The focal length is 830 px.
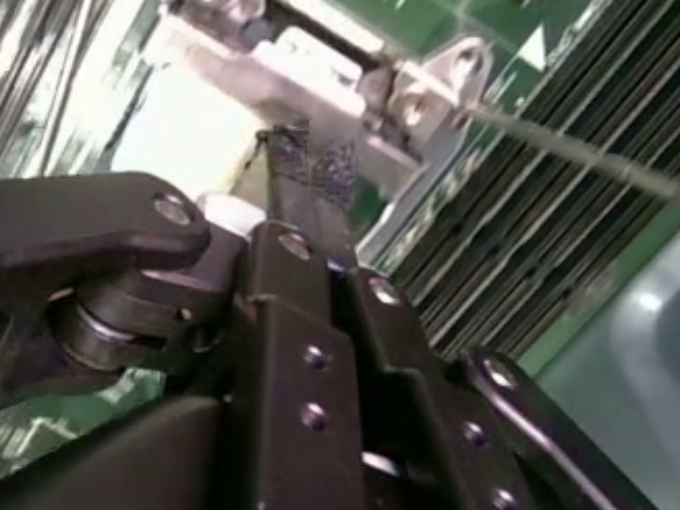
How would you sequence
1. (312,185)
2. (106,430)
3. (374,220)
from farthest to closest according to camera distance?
(374,220) → (312,185) → (106,430)

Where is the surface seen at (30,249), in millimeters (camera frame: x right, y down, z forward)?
(-34, -1, 87)

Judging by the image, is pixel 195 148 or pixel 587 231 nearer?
pixel 195 148

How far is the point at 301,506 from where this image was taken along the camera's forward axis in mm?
70

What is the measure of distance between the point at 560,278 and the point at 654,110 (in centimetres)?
4.1

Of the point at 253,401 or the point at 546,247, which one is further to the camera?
the point at 546,247

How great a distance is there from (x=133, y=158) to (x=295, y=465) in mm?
104

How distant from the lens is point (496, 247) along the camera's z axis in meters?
0.186

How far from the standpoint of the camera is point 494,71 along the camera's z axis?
0.556 feet

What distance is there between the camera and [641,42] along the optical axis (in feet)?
0.544

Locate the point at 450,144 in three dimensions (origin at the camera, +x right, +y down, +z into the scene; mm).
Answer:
(22, -23, 174)

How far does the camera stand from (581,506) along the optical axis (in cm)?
10.7

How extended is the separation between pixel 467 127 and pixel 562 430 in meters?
0.074

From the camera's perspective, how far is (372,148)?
0.160 meters

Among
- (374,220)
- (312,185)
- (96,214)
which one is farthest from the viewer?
(374,220)

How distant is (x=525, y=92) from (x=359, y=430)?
0.346ft

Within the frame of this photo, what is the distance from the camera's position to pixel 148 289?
0.107 metres

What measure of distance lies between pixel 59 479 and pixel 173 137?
0.103m

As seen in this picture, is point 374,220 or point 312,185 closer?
point 312,185

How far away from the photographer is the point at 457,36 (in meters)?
0.165

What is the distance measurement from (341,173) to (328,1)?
0.033 m

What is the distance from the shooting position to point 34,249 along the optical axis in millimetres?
88

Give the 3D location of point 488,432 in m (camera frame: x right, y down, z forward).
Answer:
(0.017, 0.021, 0.100)
